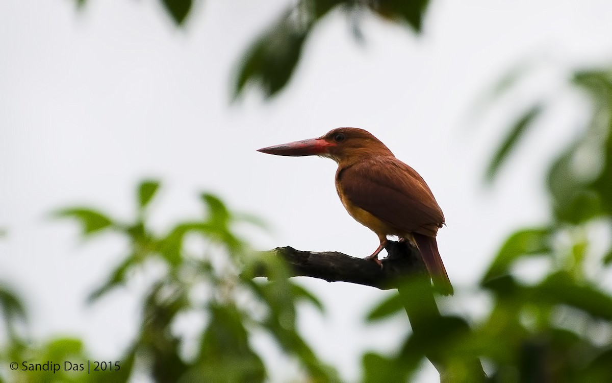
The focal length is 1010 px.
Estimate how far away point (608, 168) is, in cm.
36.8
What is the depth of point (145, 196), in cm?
48.2
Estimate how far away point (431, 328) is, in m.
0.374
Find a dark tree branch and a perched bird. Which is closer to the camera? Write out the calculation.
Dark tree branch: pixel (354, 266), depth: about 70.0 cm
Perched bird: pixel (379, 192), depth: about 85.6 cm
Compare the depths: 70.0 < 85.6
Closer: dark tree branch
